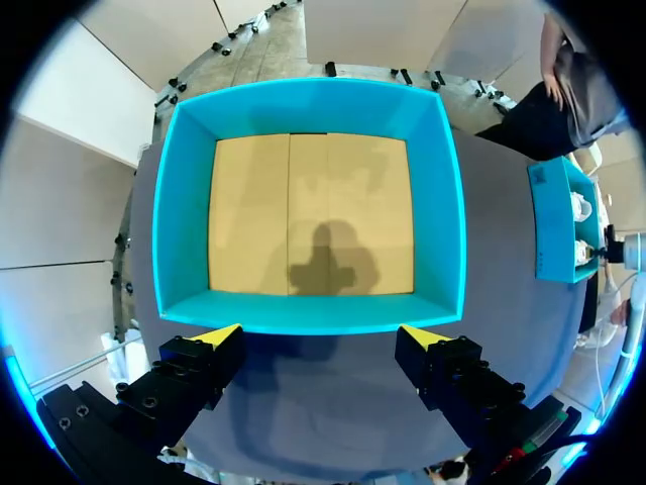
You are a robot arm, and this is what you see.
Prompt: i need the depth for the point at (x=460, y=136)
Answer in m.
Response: 0.347 metres

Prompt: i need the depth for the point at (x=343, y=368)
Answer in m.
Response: 0.344 metres

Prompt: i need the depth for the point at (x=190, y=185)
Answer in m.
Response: 0.275 metres

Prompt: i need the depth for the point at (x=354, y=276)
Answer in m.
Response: 0.340 metres

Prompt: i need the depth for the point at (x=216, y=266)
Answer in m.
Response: 0.339 metres

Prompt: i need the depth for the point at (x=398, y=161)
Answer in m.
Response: 0.342 metres

